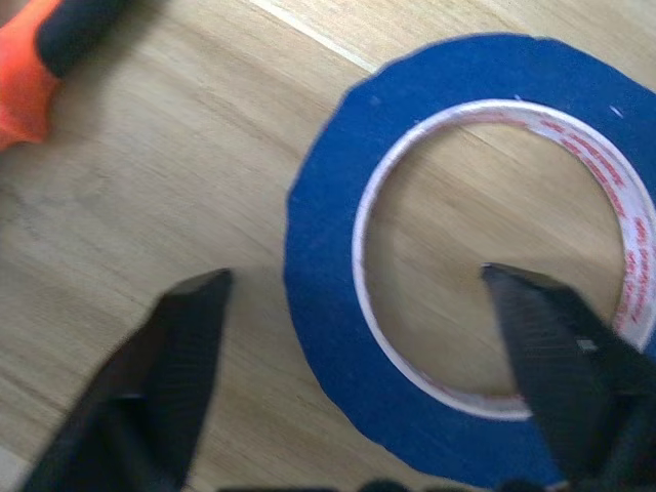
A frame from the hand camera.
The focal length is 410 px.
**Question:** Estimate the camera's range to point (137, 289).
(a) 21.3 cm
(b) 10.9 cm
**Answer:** (b) 10.9 cm

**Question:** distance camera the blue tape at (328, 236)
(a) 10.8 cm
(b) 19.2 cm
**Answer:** (a) 10.8 cm

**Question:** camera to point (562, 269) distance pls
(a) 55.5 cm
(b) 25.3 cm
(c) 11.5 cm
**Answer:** (c) 11.5 cm

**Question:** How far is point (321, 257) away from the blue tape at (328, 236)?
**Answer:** 0.6 cm

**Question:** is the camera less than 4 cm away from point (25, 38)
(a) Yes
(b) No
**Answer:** (b) No

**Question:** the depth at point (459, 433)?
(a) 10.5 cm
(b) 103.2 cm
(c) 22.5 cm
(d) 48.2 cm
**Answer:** (a) 10.5 cm

